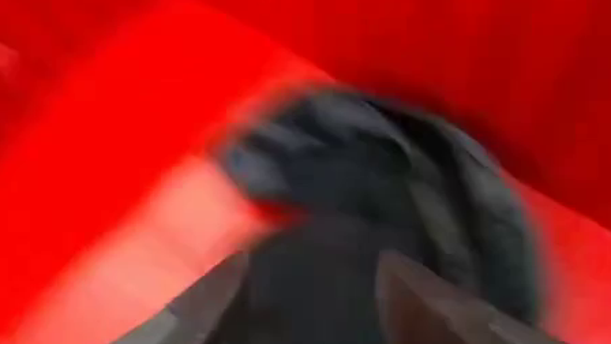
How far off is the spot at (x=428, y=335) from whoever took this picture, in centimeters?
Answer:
That's 7.9 centimeters.
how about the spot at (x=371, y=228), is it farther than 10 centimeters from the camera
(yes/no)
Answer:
Yes.
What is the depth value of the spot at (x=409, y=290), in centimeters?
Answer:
The spot at (x=409, y=290) sits about 8.5 centimeters away.
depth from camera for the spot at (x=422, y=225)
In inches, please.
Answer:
It's about 8.4 inches away.
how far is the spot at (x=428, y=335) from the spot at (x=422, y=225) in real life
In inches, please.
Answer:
I get 5.5 inches.
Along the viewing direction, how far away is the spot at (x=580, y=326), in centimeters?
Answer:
That's 18.7 centimeters.
